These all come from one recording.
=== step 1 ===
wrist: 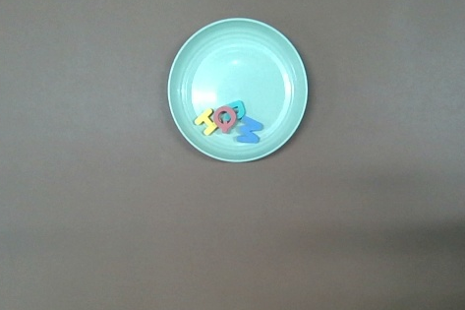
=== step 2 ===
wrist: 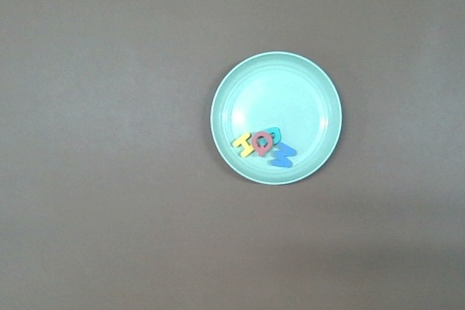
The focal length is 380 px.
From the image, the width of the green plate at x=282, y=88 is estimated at 20 centimetres.
